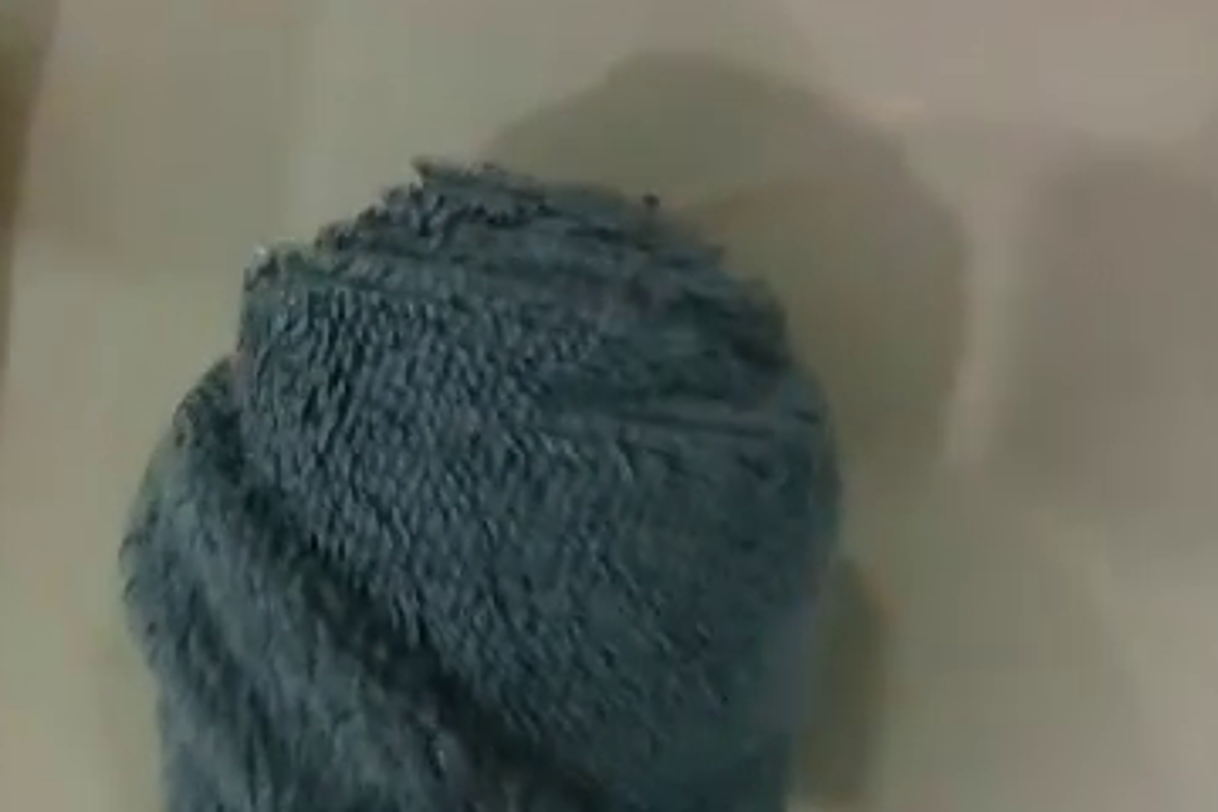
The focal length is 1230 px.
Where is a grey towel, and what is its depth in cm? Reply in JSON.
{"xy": [482, 681], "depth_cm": 10.4}
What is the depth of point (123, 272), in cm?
19.1
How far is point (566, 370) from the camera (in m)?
0.098
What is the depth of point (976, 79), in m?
0.134
